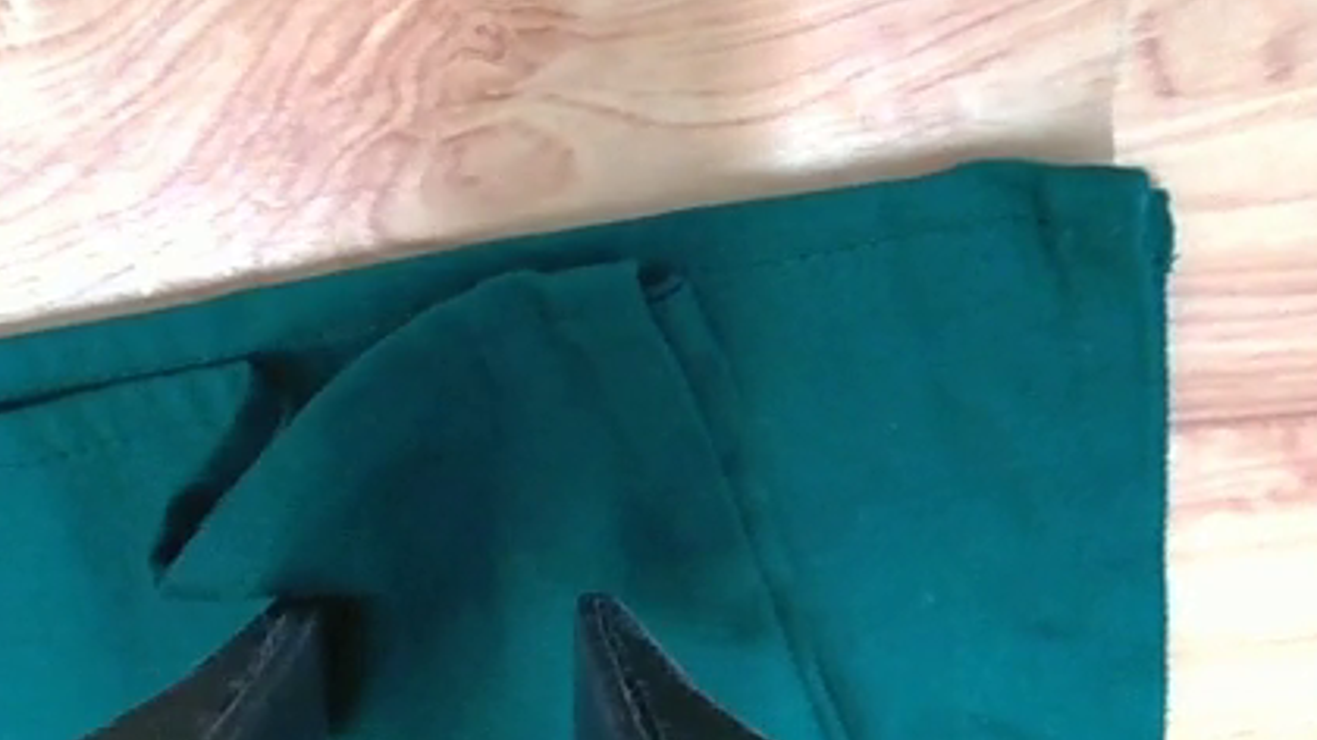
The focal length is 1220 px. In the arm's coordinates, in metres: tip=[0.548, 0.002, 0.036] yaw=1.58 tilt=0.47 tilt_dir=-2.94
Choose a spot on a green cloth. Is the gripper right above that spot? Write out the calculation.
Green cloth: at (848, 428)
Going straight down, the gripper lands at: (460, 586)
Offset right in the picture: about 0.047 m
Offset up in the picture: about 0.025 m
Picture right, in the arm's axes = (cos(yaw), sin(yaw)) = (cos(1.58), sin(1.58)) = (-0.009, 1.000)
Picture up, in the arm's axes = (-sin(yaw), cos(yaw)) = (-1.000, -0.009)
Move = offset right * picture right + offset up * picture up = 0.047 * (-0.009, 1.000) + 0.025 * (-1.000, -0.009) = (-0.025, 0.047) m
Goal = tip + move = (0.548, 0.002) + (-0.025, 0.047) = (0.523, 0.049) m
Length of the move = sqrt((-0.025)^2 + 0.047^2) = 0.053 m
Lined up (within 0.02 m)? 0.053 >= 0.02, so no
